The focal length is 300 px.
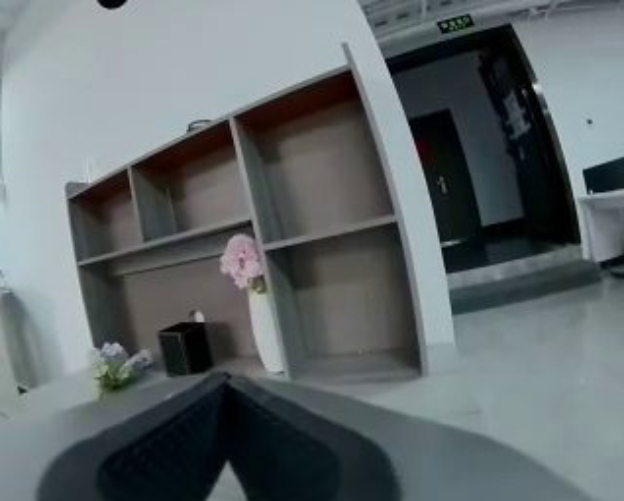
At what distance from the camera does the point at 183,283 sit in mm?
767

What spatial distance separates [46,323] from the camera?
40.67 inches

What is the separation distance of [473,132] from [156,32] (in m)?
3.630

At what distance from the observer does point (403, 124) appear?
24.05 inches

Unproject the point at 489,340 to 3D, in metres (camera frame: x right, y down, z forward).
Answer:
(1.243, 0.617, 1.966)

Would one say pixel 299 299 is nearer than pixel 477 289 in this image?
Yes

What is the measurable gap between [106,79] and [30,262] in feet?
3.189

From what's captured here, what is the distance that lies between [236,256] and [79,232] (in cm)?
56.5

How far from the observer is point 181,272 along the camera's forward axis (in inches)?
30.08

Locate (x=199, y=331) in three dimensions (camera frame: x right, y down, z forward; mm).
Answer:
(-267, 200, 671)

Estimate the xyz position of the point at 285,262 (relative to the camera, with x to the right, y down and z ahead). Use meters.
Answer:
(-0.057, 0.026, 0.655)

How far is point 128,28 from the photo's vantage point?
75.6 centimetres

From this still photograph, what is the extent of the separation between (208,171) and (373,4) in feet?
8.263

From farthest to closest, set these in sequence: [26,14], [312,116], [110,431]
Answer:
[26,14] → [312,116] → [110,431]

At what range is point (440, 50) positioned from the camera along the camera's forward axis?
2.949m

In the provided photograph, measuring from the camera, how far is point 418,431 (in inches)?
2.92

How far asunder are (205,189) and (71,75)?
911mm

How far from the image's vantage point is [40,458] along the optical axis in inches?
1.54

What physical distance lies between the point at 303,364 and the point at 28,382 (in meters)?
1.779

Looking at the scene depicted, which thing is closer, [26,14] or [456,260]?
[26,14]

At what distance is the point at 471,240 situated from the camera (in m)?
3.542

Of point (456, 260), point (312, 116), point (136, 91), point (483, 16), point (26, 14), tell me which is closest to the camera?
point (312, 116)

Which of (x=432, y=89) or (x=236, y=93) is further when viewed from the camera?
(x=432, y=89)
